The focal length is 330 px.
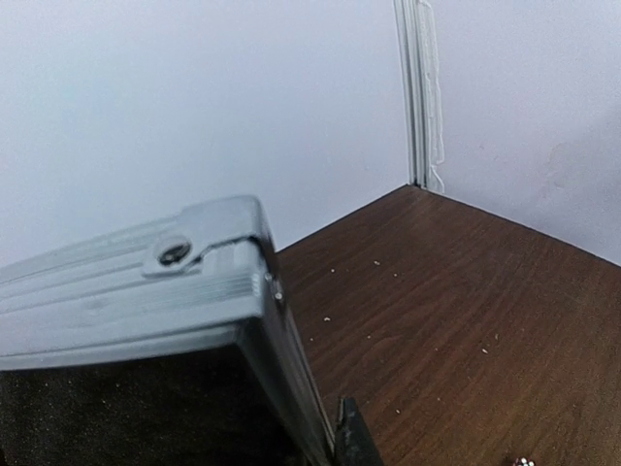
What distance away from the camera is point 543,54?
0.339m

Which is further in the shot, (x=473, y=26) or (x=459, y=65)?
(x=459, y=65)

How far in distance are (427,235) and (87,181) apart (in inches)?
17.79

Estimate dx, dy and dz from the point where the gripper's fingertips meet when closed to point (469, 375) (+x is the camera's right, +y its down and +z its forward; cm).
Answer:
(13.6, 6.8, 16.9)

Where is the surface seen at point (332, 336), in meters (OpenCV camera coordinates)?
(0.014, 0.097, 0.334)

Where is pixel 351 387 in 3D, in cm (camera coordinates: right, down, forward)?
(3.0, 13.1, 27.8)

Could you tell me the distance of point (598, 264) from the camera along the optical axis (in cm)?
33.4

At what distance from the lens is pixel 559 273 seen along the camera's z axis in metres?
0.339

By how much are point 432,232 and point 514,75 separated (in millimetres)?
284

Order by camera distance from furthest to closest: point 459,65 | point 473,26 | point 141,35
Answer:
1. point 459,65
2. point 473,26
3. point 141,35

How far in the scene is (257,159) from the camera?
426 millimetres

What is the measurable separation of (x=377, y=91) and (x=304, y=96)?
0.150 meters

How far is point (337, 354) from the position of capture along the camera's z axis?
313 mm

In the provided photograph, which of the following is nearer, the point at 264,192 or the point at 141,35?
the point at 141,35

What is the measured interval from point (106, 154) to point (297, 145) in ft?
0.851

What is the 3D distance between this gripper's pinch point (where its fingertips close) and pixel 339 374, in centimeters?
21.1

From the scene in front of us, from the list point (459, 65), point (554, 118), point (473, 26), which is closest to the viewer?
point (554, 118)

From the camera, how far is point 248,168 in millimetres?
422

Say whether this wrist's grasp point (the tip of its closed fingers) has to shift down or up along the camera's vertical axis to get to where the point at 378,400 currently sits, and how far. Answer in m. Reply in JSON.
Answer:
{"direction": "down", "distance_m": 0.084}

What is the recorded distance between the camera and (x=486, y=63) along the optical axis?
1.388ft

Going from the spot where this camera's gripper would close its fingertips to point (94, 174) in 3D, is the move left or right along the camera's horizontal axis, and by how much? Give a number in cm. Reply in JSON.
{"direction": "left", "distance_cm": 25.5}

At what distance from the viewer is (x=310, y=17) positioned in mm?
390

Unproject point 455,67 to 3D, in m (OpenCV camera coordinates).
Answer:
(0.234, -0.302, 0.472)

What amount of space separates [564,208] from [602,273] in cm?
13.9

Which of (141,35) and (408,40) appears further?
(408,40)

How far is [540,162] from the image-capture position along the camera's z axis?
425 mm

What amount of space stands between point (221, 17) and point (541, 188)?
529mm
